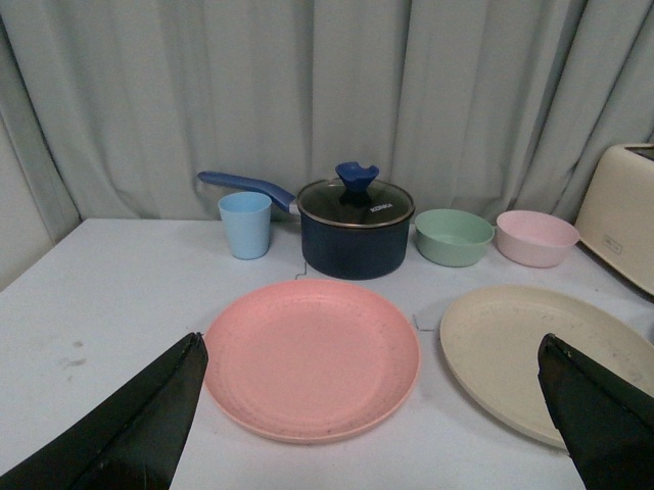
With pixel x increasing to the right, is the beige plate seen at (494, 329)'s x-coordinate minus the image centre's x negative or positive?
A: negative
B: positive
B

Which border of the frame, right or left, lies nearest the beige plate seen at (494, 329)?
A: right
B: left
A

